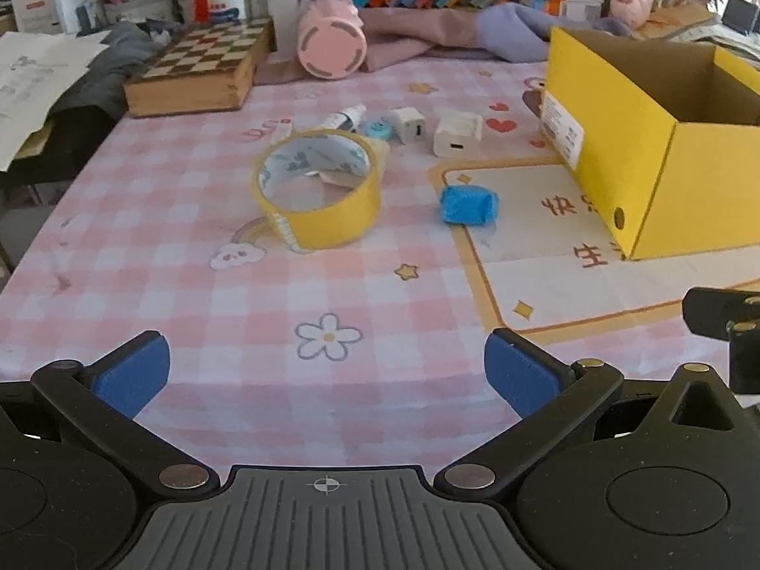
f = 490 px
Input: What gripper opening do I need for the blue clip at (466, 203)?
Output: about 31 mm
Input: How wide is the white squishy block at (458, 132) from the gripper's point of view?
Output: about 44 mm
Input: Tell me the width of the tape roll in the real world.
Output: about 90 mm
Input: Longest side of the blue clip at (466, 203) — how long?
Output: about 45 mm
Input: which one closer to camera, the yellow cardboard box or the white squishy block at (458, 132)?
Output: the yellow cardboard box
